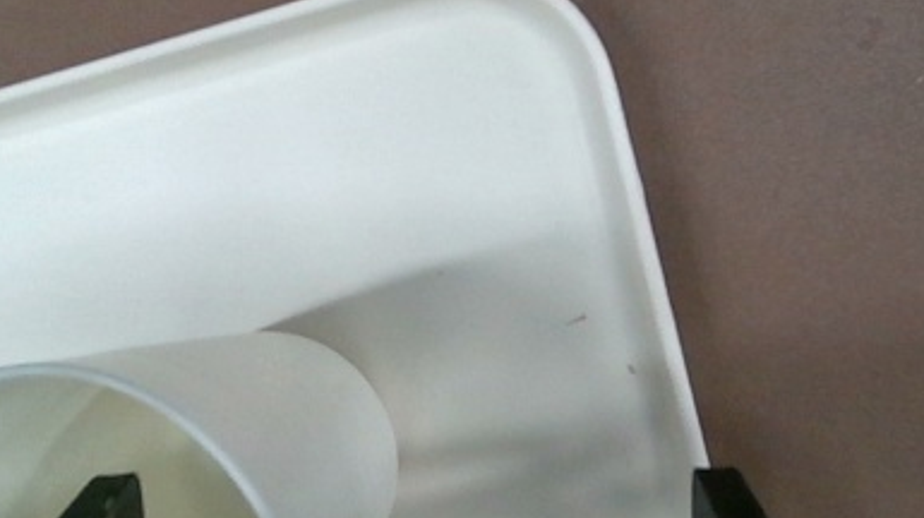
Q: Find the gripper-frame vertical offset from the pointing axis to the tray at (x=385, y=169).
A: 1.9 in up
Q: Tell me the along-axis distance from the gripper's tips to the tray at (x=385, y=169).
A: 2.0 in
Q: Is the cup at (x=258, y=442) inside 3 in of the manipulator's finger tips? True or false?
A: true
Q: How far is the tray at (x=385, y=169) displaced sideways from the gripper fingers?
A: 0.4 in to the left
